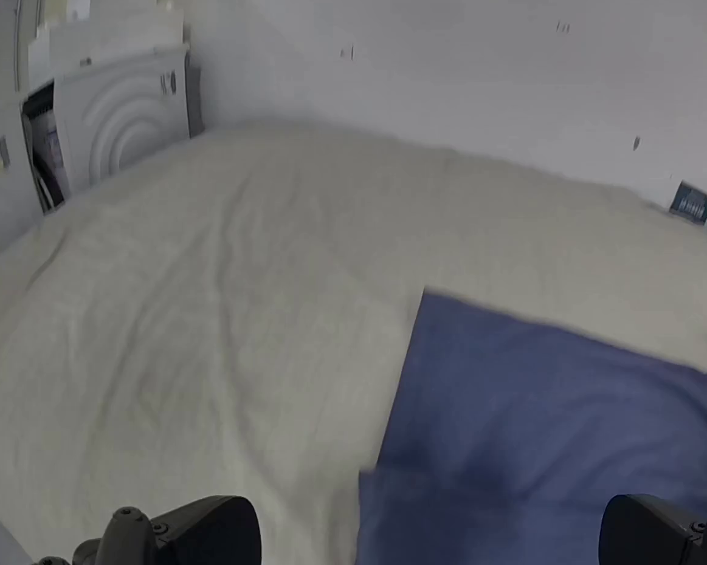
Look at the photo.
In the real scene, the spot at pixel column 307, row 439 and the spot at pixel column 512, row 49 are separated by 111.9 centimeters, point to point.
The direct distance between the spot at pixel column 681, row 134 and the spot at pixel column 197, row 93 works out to 176.6 centimeters.
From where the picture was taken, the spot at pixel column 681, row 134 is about 70.8 centimeters away.
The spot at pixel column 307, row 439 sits 24.5 centimeters from the camera.
